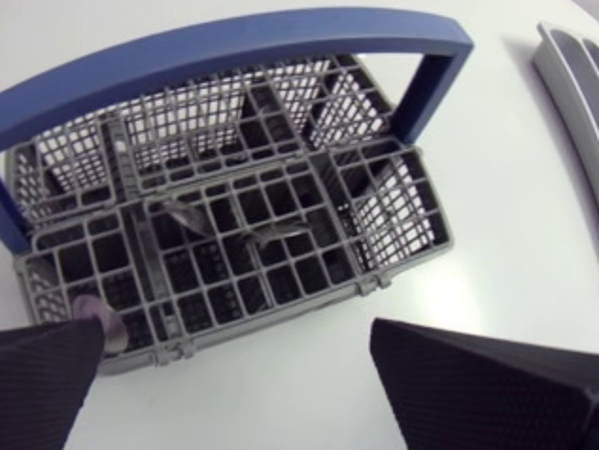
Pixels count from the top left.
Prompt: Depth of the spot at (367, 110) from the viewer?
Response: Its depth is about 10in.

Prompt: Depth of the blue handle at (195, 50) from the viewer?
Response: Its depth is about 5in.

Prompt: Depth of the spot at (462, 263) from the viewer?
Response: Its depth is about 14in.

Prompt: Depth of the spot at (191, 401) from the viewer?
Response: Its depth is about 11in.

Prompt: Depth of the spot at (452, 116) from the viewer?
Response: Its depth is about 17in.

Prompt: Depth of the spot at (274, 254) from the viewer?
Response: Its depth is about 8in.

